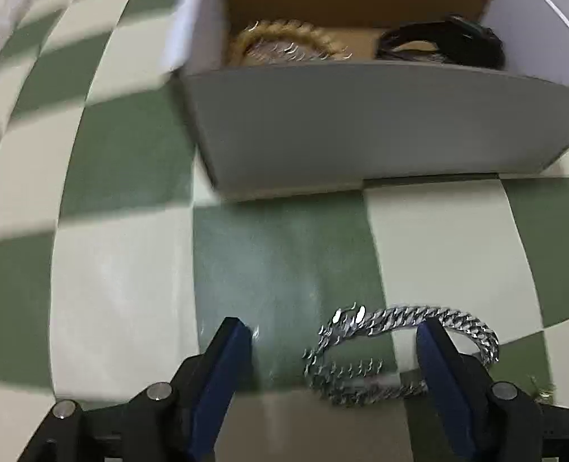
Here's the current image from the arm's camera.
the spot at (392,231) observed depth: 14.8 cm
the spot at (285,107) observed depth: 10.5 cm
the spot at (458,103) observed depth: 10.3 cm
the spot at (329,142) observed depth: 12.4 cm
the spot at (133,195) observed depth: 15.7 cm
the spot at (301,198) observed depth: 15.4 cm
